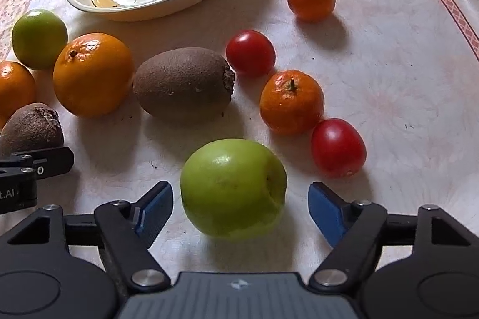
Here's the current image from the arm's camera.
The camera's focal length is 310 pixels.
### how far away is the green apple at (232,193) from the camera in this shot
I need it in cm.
around 12 cm

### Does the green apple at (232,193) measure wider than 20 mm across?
yes

